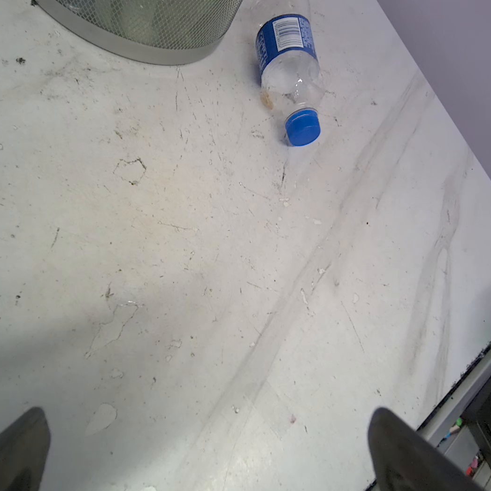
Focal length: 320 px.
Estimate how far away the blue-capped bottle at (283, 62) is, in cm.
30.9
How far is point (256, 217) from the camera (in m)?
0.272
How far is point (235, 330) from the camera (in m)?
0.227
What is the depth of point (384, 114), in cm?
43.0
